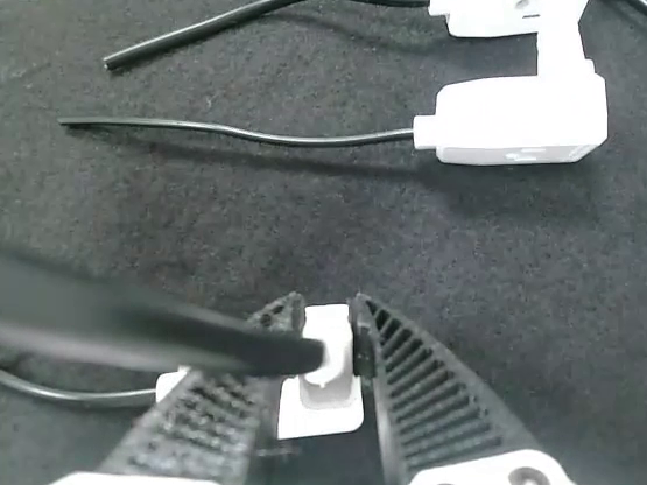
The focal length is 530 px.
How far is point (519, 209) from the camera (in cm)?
17.3
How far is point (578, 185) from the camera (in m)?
0.174
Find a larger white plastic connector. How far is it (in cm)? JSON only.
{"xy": [480, 2], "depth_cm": 18.3}
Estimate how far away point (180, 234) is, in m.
0.177
